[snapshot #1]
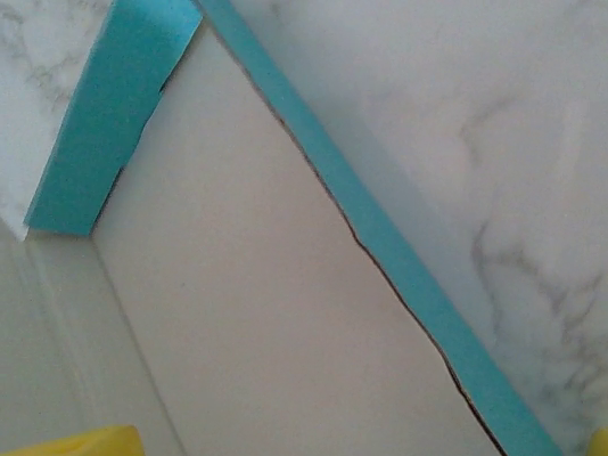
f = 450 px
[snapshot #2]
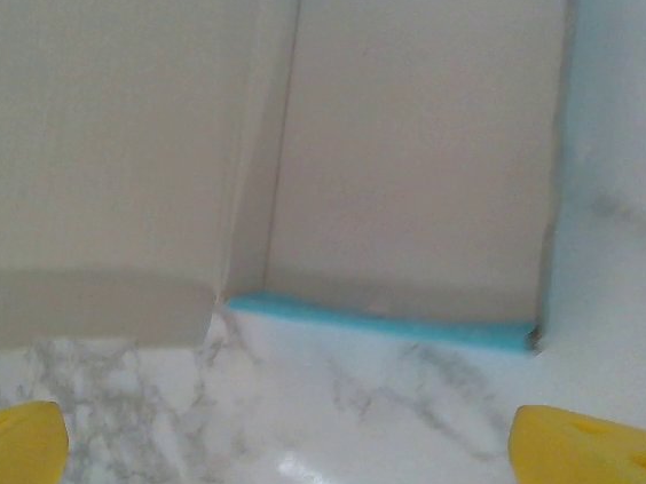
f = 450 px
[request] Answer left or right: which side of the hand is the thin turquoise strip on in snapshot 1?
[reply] left
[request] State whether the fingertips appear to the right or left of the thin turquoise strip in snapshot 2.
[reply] left
